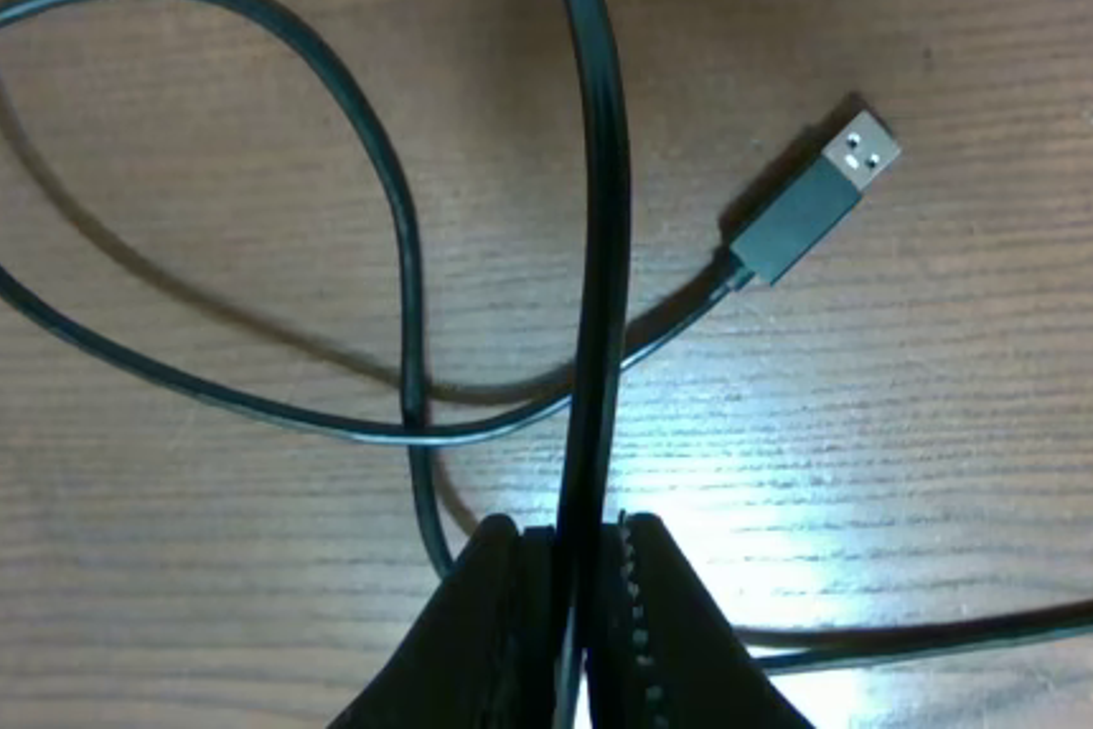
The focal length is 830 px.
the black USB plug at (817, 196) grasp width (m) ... 0.013
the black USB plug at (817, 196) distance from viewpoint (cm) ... 17.2
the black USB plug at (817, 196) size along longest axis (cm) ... 4.2
